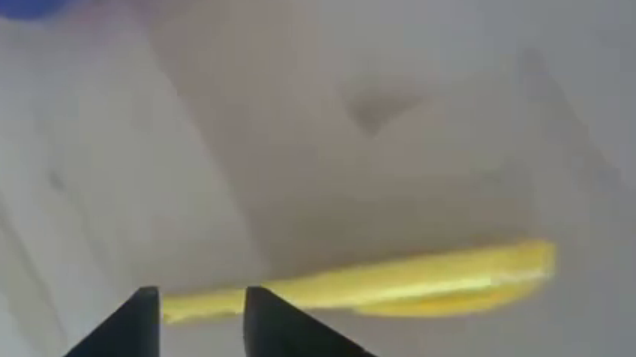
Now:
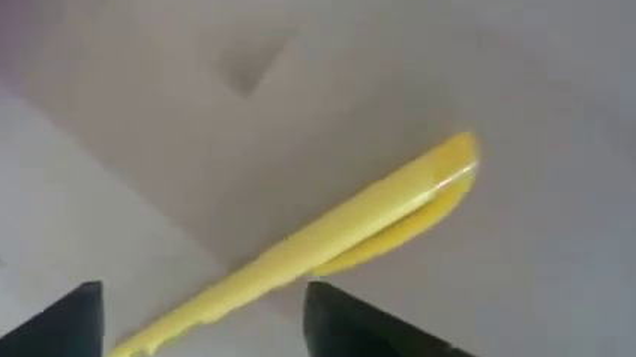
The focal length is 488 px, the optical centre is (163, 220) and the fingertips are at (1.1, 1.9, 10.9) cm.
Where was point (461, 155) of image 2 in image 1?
[536, 261]
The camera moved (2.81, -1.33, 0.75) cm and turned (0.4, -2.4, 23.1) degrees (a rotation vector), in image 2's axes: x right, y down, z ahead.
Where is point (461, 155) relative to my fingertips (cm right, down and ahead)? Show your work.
In image 1: (536, 261)
Lens distortion: small
Without the rotation = (536, 261) rotated by (-0.4, 2.4, -23.1) degrees = (555, 107)
Shift in x = 555 - 461 = 94 px
Pixels from centre = 555 - 163 = 392 px
Depth = (focal length × move right - pixels from centre × move ahead) / shift = (488 × 2.81 - 392 × 0.75) / 94 = (1371.28 - 294) / 94 = 1077.28 / 94 = 11.5 cm
Right of the camera = (x - centre x) × depth / focal length = (461 - 163) × 11.5 / 488 = 7.0 cm
Down from the camera = (y - centre y) × depth / focal length = (155 - 220) × 11.5 / 488 = -1.5 cm
Offset = (right, down, depth) - fingertips = (7.0, -1.5, 11.5) - (1.1, 1.9, 10.9) = (5.9, -3.4, 0.6) cm
Is that point where the fingertips would close? no
